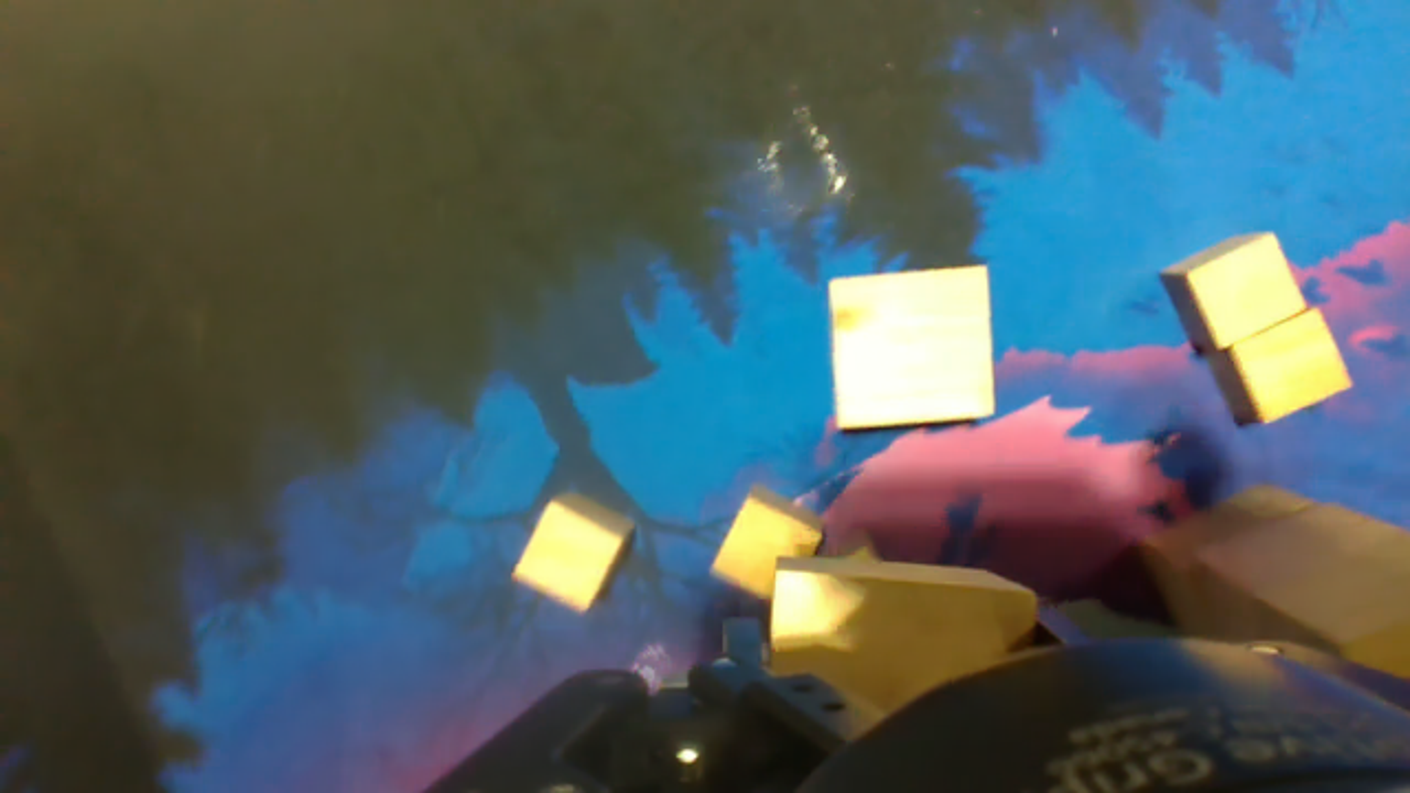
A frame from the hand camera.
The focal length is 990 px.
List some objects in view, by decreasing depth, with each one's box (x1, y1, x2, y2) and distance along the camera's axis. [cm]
- wooden block: [513, 493, 634, 612], 36.0 cm
- wooden block: [712, 487, 822, 597], 35.3 cm
- wooden block: [1210, 308, 1353, 423], 33.4 cm
- wooden block: [1141, 485, 1313, 634], 33.4 cm
- wooden block: [1161, 233, 1306, 352], 33.3 cm
- wooden block: [828, 267, 996, 430], 32.5 cm
- wooden block: [1198, 504, 1410, 674], 26.4 cm

